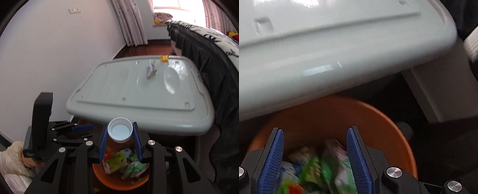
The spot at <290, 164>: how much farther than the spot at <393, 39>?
~0.171 metres
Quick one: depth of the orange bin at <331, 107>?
~0.317 metres
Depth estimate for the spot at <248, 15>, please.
~0.212 metres
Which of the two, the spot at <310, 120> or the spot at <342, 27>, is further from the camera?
The spot at <310, 120>
